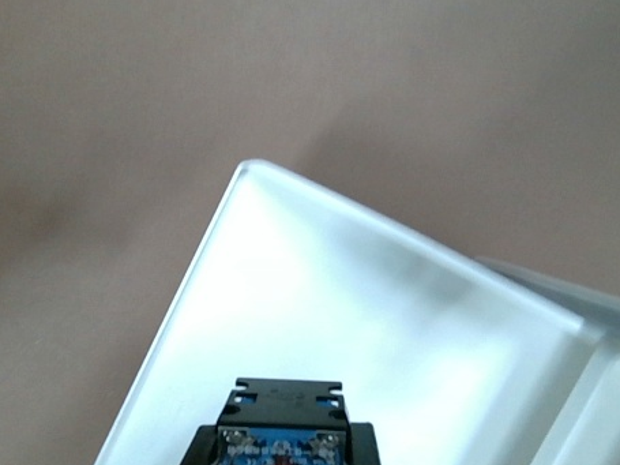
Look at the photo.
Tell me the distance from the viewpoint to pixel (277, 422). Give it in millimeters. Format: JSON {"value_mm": 139}
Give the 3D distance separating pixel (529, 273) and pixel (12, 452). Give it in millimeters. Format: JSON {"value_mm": 362}
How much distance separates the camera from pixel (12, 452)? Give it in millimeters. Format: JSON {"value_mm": 340}
